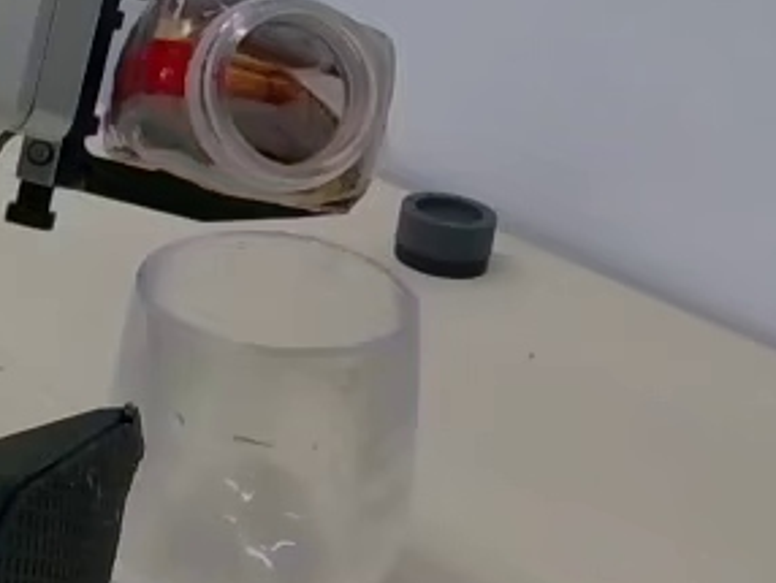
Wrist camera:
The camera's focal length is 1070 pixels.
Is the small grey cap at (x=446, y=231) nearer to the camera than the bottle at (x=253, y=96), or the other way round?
The bottle sits closer.
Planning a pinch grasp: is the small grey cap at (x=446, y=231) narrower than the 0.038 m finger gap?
No.
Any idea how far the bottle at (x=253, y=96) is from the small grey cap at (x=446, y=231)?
approx 0.433 m
